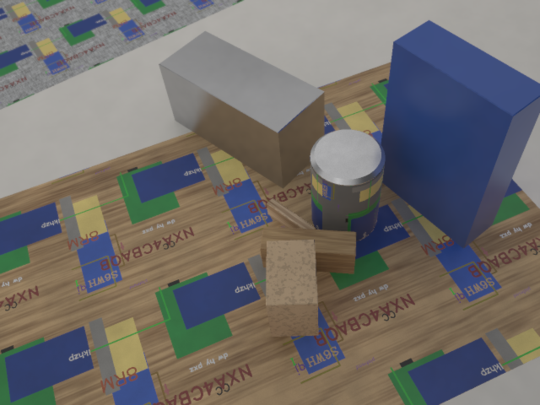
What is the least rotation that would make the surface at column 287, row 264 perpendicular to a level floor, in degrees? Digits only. 90
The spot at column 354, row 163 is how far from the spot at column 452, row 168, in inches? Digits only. 4
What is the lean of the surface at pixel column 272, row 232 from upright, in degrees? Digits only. 90
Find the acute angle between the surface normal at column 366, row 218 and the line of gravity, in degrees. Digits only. 90
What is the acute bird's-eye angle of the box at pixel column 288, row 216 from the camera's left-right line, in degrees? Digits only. 43
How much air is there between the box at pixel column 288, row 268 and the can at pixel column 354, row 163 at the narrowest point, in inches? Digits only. 2
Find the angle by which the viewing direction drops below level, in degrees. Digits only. 53
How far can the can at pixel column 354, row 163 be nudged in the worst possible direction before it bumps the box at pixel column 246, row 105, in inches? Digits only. 2
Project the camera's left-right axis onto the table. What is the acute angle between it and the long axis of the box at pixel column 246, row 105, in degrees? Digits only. 41
